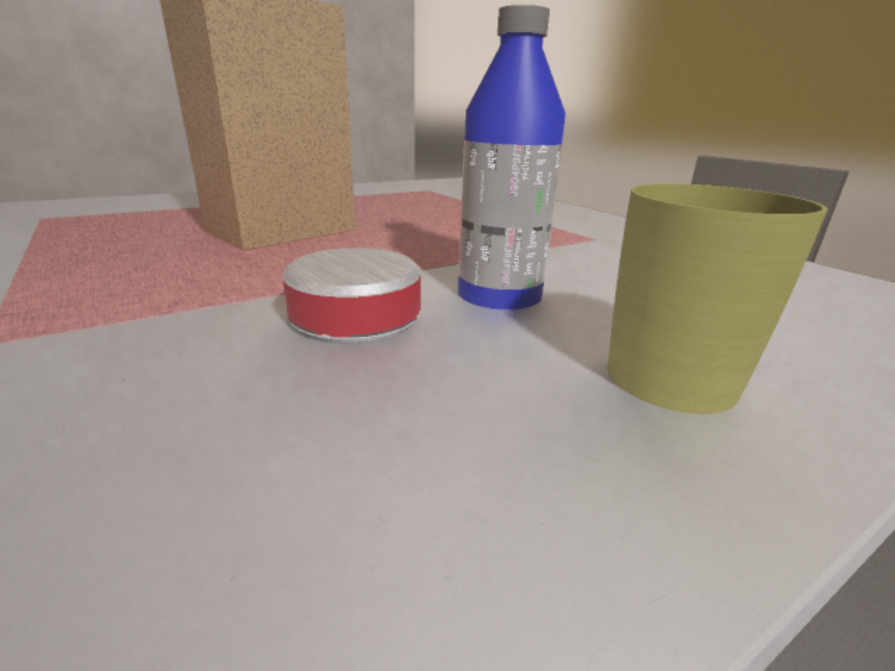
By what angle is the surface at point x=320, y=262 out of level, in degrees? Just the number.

0

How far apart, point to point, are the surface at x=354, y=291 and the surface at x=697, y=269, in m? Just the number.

0.167

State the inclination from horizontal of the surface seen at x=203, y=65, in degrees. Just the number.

90

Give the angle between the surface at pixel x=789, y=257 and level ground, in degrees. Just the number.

87

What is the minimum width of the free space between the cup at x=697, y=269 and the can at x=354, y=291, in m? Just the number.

0.114

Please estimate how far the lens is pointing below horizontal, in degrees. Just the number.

26

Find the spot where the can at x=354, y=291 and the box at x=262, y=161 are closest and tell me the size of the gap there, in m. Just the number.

0.144

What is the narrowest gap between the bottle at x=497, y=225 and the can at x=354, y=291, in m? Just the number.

0.037

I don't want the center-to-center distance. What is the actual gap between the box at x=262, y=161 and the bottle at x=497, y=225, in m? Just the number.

0.192

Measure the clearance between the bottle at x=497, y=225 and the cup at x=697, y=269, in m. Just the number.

0.073

